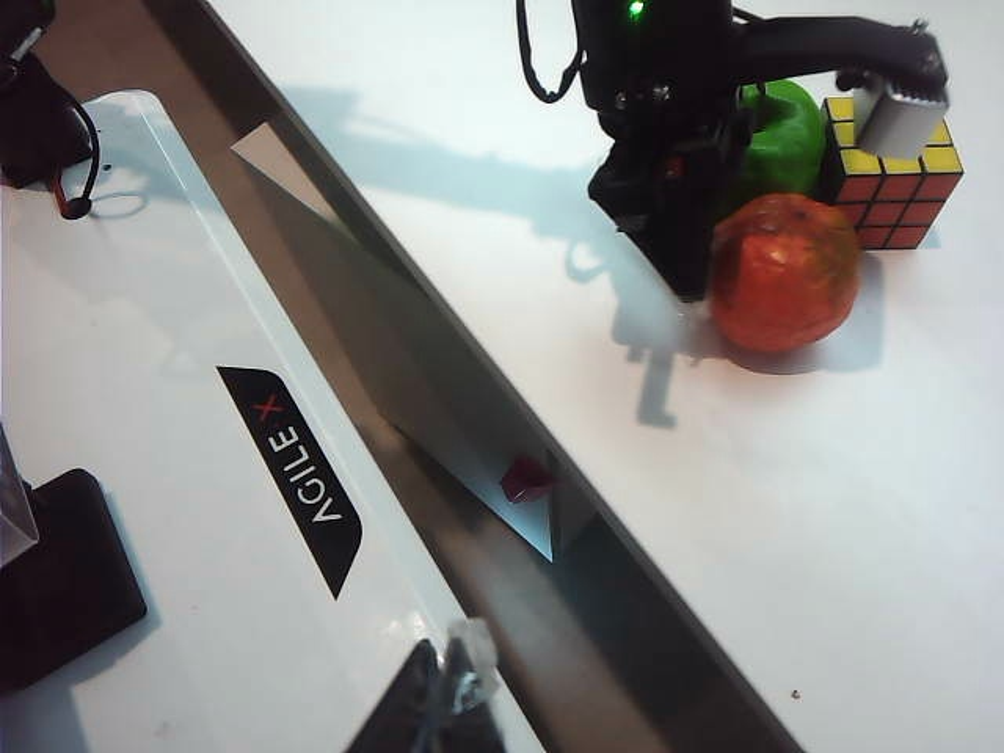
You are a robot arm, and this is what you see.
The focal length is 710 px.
Edge to edge, how wide is the orange-red fruit?
0.067 m

Measure how far the white AgileX base plate at (190,472) and the apple at (780,132) are from each other.
0.341 m

